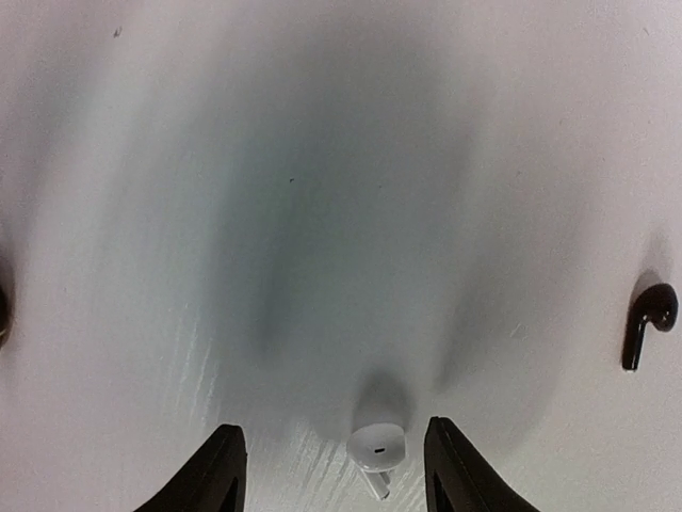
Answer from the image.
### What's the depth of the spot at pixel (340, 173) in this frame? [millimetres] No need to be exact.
103

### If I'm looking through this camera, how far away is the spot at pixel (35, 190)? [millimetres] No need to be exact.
115

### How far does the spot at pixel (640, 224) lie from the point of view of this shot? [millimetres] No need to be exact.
93

